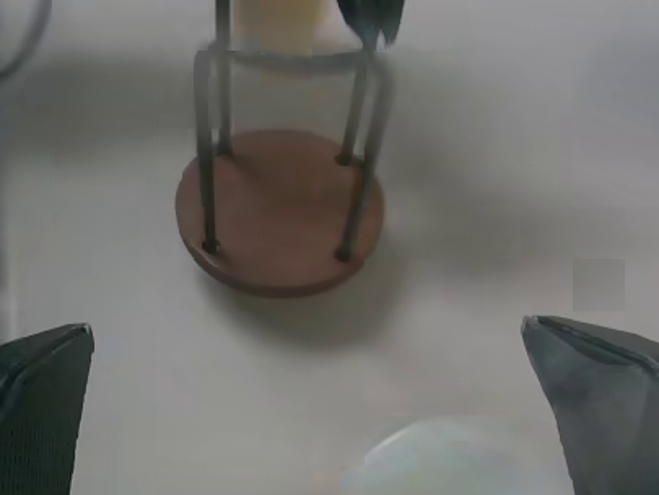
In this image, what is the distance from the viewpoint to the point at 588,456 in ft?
0.287

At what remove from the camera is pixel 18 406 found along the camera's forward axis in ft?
0.222

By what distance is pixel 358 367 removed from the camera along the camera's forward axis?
0.300 metres

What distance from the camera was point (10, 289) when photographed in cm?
28.9

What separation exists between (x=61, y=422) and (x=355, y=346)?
0.230 meters

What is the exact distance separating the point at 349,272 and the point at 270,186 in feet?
0.197

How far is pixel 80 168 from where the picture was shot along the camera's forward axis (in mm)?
332

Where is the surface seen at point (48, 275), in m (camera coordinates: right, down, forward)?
(-0.135, 0.013, 0.295)

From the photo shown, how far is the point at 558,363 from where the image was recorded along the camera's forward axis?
95 millimetres

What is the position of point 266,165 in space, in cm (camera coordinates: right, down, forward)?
(-3.4, -4.3, 33.7)

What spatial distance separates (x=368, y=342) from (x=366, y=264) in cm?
4.3

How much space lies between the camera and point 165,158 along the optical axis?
1.124ft

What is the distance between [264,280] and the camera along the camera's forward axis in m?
0.304

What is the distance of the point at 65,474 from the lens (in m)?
0.083

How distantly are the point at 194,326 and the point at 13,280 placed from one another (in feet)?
0.296

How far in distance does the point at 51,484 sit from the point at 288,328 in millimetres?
227

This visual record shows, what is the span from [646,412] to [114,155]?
12.26 inches

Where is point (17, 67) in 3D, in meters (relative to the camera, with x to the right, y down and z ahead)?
(-0.185, -0.107, 0.366)
